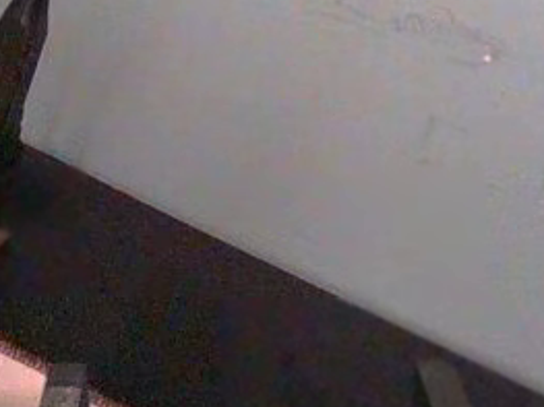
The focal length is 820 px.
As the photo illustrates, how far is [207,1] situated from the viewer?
412 millimetres

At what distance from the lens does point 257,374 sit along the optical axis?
38.1cm

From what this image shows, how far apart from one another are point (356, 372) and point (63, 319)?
14.6 centimetres

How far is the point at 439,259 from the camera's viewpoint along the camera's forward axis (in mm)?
447

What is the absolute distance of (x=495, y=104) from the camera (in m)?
0.406

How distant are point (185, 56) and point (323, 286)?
0.149 meters

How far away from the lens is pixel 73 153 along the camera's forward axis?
1.527ft

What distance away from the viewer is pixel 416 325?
46.4 centimetres

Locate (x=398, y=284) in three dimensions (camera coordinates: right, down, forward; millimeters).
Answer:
(68, 43, 457)

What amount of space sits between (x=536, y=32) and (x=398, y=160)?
0.305ft

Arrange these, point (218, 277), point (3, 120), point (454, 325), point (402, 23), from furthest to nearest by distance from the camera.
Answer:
point (454, 325) > point (218, 277) > point (402, 23) > point (3, 120)

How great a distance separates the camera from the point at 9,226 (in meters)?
0.397

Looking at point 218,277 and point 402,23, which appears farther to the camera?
point 218,277

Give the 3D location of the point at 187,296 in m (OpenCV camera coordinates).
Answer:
(-0.042, 0.046, 0.407)

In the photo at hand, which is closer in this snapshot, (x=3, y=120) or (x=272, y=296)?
(x=3, y=120)

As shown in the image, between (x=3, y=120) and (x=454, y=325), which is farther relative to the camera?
(x=454, y=325)

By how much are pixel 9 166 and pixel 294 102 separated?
0.546 feet

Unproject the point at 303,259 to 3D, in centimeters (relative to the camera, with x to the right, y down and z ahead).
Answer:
(1.7, 3.0, 46.2)

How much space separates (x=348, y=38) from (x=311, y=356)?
0.519 feet

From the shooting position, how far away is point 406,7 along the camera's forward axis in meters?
0.394

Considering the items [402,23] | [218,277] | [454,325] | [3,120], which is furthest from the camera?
[454,325]

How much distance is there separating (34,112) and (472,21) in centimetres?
24.6

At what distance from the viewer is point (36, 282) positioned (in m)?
0.372
